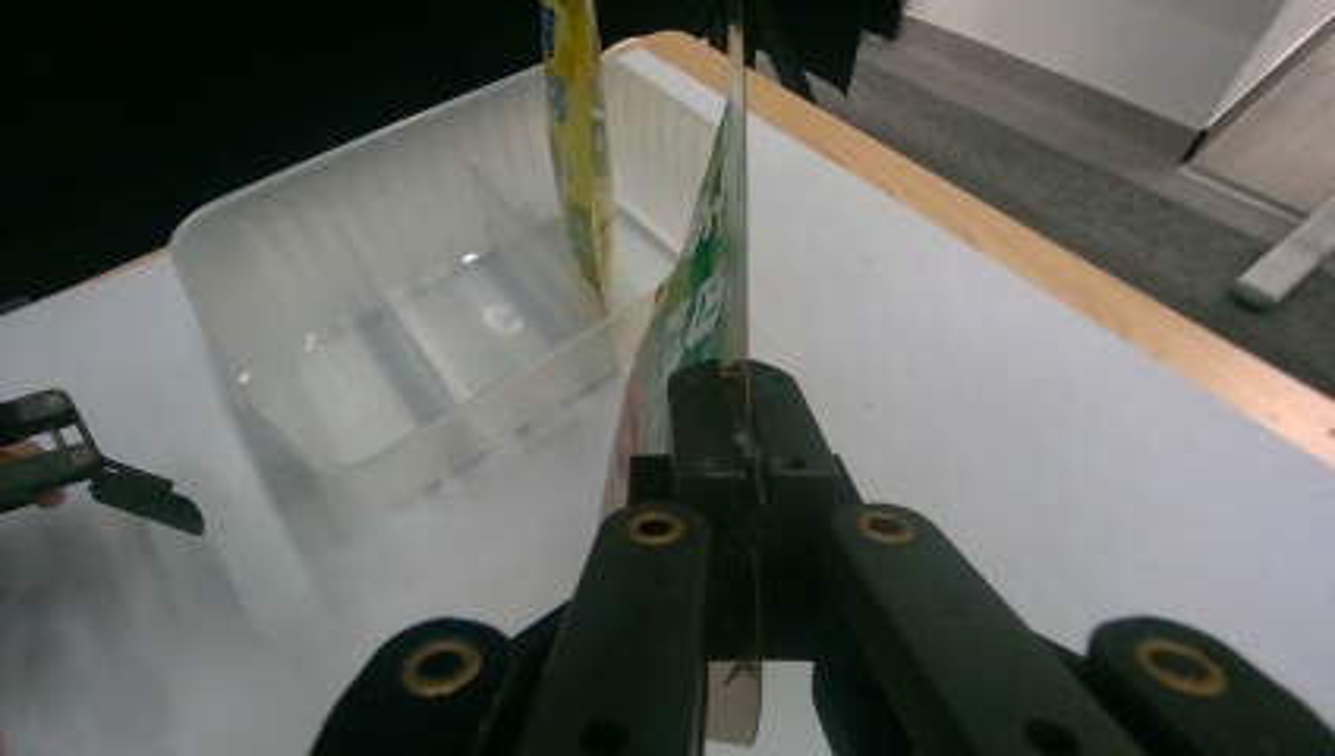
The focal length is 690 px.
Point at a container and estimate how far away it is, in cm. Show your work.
Position in the image: (404, 322)
Edges: (410, 121), (537, 416)
Span in pixels = √((537 − 410)² + (416 − 121)²) = 321 px
Actual span ≈ 16.5 cm
Depth = focal length × actual span ÷ span in pixels = 690 × 16.5 ÷ 321 = 35.5 cm
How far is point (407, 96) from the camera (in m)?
1.281
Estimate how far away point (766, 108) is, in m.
0.525
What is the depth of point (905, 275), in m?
0.388
